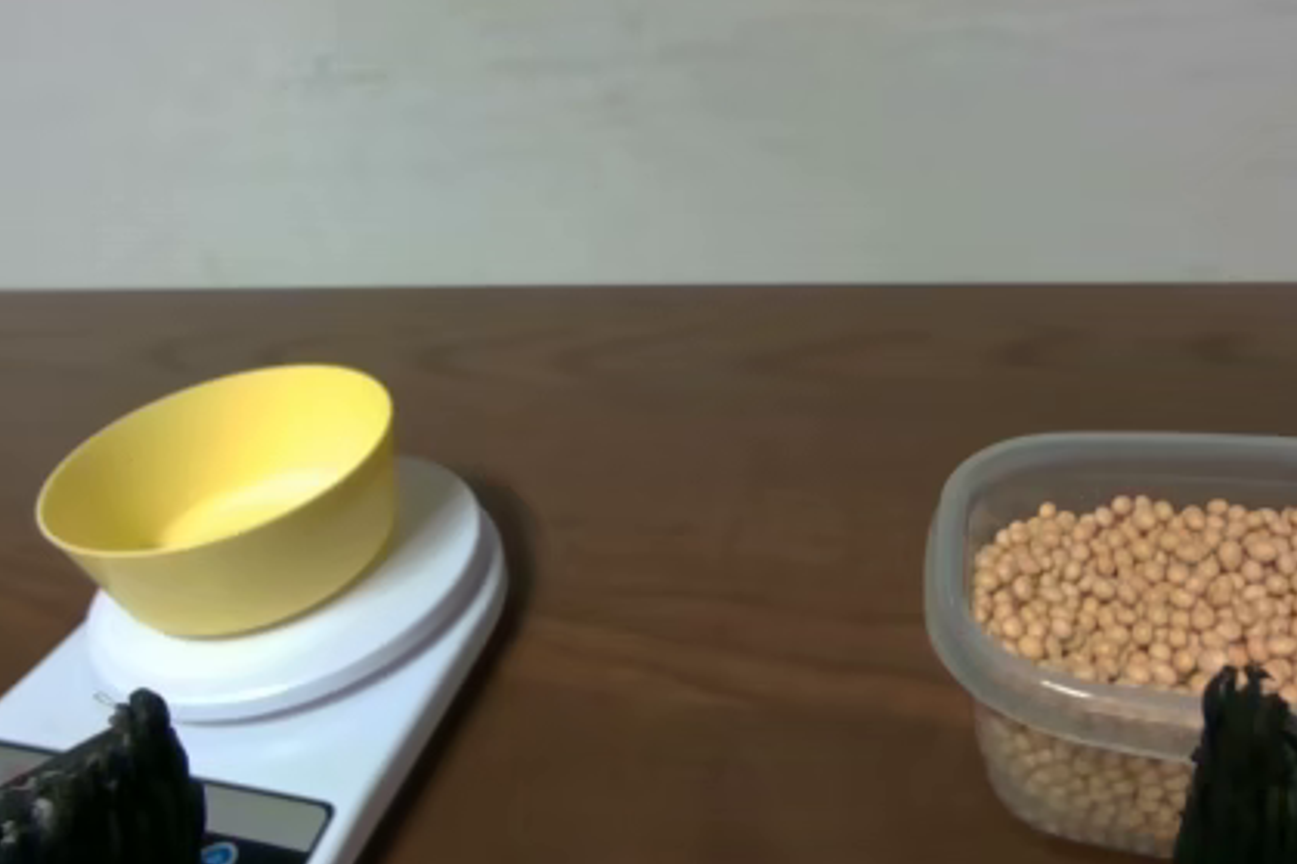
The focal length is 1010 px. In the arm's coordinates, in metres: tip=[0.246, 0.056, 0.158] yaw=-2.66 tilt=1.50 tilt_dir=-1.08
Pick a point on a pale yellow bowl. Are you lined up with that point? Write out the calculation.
Pale yellow bowl: pixel (221, 506)
Spot straight below the gripper: below the image
Offset right in the image ≈ -0.190 m
Offset up in the image ≈ 0.255 m
Image right, in the arm's axes = (cos(yaw), sin(yaw)) = (cos(-2.66), sin(-2.66)) = (-0.886, -0.463)
Image up, in the arm's axes = (-sin(yaw), cos(yaw)) = (0.463, -0.886)
Move = offset right * image right + offset up * image up = -0.190 * (-0.886, -0.463) + 0.255 * (0.463, -0.886) = (0.286, -0.138) m
New position = tip + move = (0.246, 0.056) + (0.286, -0.138) = (0.532, -0.082) m
Distance to move = sqrt(0.286^2 + (-0.138)^2) = 0.318 m
Lined up (within 0.02 m)? 0.318 >= 0.02, so no
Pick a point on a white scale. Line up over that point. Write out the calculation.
White scale: pixel (307, 698)
Spot straight below the gripper: below the image
Offset right in the image ≈ -0.131 m
Offset up in the image ≈ 0.164 m
Image right, in the arm's axes = (cos(yaw), sin(yaw)) = (cos(-2.66), sin(-2.66)) = (-0.886, -0.463)
Image up, in the arm's axes = (-sin(yaw), cos(yaw)) = (0.463, -0.886)
Move = offset right * image right + offset up * image up = -0.131 * (-0.886, -0.463) + 0.164 * (0.463, -0.886) = (0.192, -0.085) m
New position = tip + move = (0.246, 0.056) + (0.192, -0.085) = (0.438, -0.029) m
Distance to move = sqrt(0.192^2 + (-0.085)^2) = 0.210 m
Lined up already (within 0.02 m)? 0.210 >= 0.02, so no
